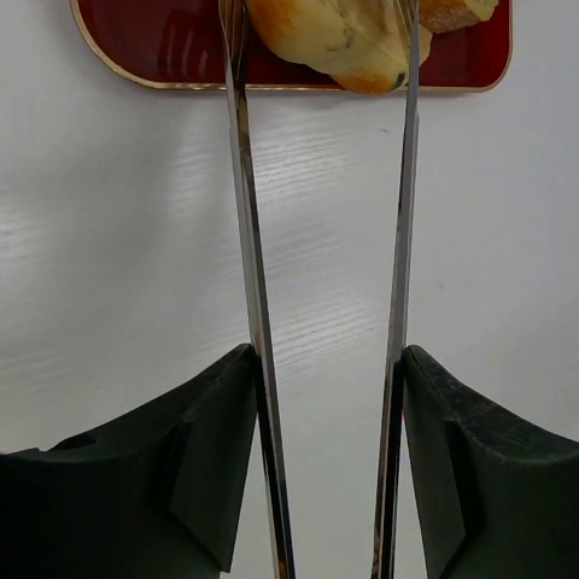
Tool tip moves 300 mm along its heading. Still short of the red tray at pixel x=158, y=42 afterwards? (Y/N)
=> N
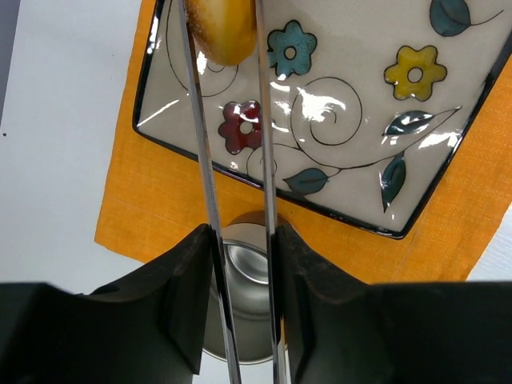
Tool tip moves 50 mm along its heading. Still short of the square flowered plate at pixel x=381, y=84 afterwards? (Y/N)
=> Y
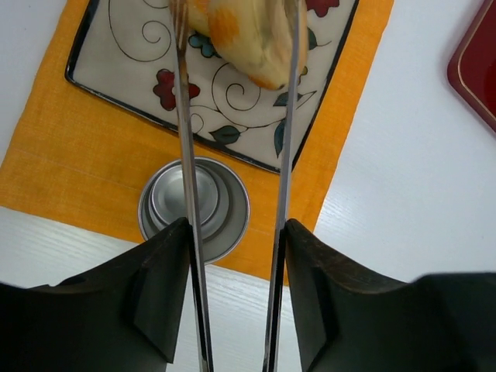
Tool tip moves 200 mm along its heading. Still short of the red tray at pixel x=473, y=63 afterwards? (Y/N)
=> Y
